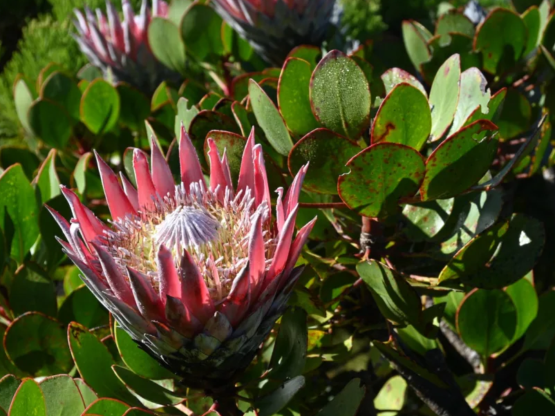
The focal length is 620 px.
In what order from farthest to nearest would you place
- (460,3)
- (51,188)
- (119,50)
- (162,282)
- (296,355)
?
1. (460,3)
2. (119,50)
3. (51,188)
4. (296,355)
5. (162,282)

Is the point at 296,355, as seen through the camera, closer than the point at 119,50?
Yes

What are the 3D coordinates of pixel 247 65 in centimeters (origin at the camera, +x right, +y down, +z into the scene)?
(-6, -30, 130)

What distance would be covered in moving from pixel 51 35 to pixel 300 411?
2669 millimetres

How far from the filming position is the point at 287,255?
57 centimetres

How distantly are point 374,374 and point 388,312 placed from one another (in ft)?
1.45

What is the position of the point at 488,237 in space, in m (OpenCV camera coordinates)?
(0.23, 0.03, 0.68)

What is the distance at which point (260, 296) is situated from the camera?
0.57m

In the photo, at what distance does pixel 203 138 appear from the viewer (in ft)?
2.49

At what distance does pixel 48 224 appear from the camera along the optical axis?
893 mm

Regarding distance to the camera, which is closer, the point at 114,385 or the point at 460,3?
the point at 114,385

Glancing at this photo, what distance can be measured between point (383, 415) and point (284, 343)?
55cm

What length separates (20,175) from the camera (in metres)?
0.87

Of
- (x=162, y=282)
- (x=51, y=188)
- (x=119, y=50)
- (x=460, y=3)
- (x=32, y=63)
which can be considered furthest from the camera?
(x=460, y=3)

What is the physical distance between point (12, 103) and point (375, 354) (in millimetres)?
2309

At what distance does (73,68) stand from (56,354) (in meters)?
2.30

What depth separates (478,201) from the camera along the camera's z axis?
2.51 feet

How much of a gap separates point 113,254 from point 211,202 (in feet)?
0.41

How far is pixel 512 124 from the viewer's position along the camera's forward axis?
3.23ft

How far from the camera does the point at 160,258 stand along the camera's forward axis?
52cm

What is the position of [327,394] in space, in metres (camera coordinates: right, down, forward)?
(0.09, 0.34, 1.11)

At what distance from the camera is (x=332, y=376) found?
1.08m

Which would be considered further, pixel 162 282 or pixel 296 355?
pixel 296 355
